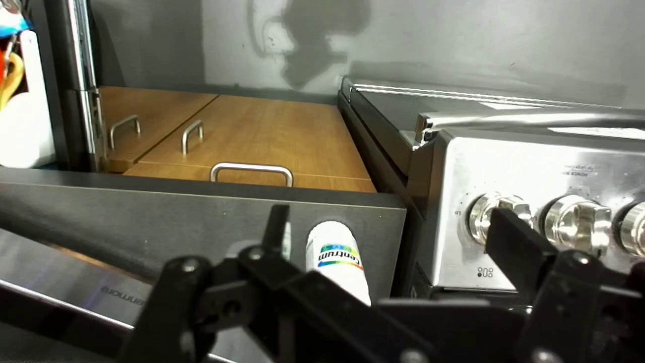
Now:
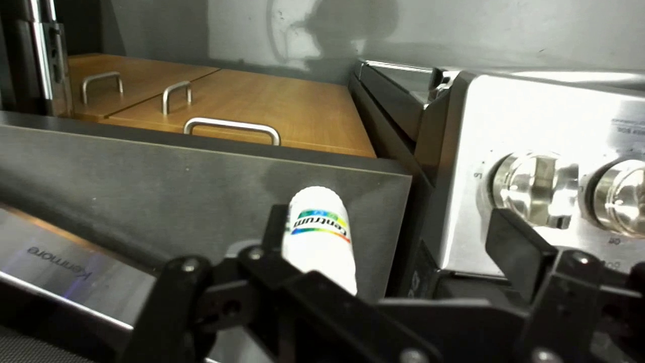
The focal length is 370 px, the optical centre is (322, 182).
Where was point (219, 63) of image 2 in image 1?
[216, 89]
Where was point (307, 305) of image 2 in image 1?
on the gripper
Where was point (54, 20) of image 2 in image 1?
[95, 85]
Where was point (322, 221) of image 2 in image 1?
[340, 254]
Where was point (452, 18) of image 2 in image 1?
[430, 38]
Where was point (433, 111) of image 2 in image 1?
[421, 157]
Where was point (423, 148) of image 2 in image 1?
[414, 184]
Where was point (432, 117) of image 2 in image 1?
[420, 161]
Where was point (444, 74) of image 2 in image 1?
[428, 120]
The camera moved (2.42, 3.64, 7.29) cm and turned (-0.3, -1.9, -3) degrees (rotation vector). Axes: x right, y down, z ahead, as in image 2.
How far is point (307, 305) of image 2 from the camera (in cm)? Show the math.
In image 1: it moves with the camera, so can't triangulate
Estimated depth ≈ 8.6 cm
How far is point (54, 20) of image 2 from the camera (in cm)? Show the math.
In image 1: (95, 85)
Lens distortion: small
With the camera's turn undone = (95, 85) rotated by (0.3, 1.9, 3) degrees = (117, 74)
Parallax in x = 117 - 54 = 63 px
Pixels from centre = 117 - 322 = -205 px
Depth = (focal length * move right - pixels from centre * move ahead) / parallax = (370 * 2.42 - (-205) * 7.29) / 63 = (895.4 - (-1494.45)) / 63 = 2389.85 / 63 = 37.9 cm
